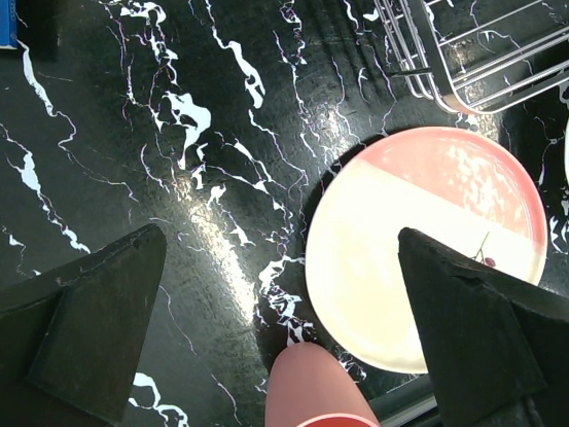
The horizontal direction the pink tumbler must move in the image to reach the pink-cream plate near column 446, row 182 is right.
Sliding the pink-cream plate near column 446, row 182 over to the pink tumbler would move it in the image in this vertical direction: down.
